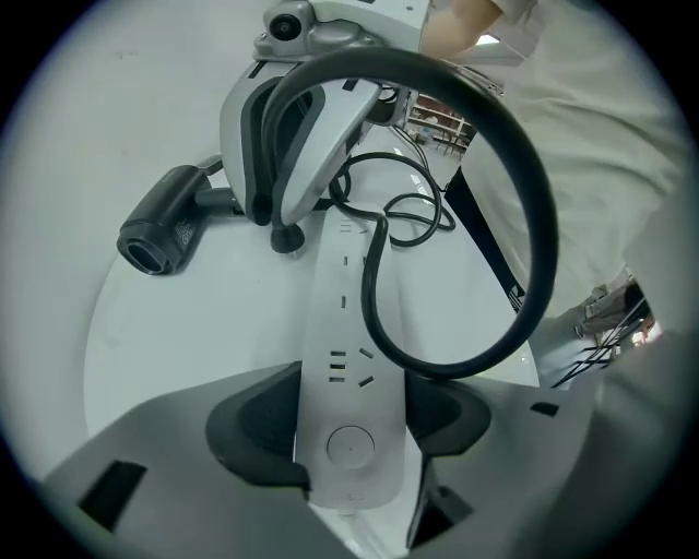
<question>What's the distance to the spot at pixel (x=393, y=381) from the camera position? Use centimeters. A rough figure will do.</question>
<answer>7 cm</answer>
<question>Is it more than 16 cm from the camera to the white power strip at (x=347, y=361)? Yes or no?</question>
<answer>No</answer>
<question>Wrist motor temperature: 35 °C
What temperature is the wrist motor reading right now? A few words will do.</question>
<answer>35 °C</answer>
<question>The spot at pixel (x=315, y=418) and the spot at pixel (x=360, y=316): which one is nearer to the camera?</question>
<answer>The spot at pixel (x=315, y=418)</answer>
<question>Please give distance of the spot at pixel (x=360, y=316) from the white power strip at (x=347, y=361). Use centimeters. A rough figure will do.</question>
<answer>3 cm</answer>
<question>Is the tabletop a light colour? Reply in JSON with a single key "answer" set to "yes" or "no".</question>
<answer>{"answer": "yes"}</answer>
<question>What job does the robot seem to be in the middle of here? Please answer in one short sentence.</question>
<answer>It seems to be handling a power strip and a corded appliance on a table, perhaps to plug it in or unplug it.</answer>
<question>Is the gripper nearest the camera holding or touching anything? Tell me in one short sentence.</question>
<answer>Its jaws are on either side of the end of a white power strip, and it seems to be gripping it.</answer>
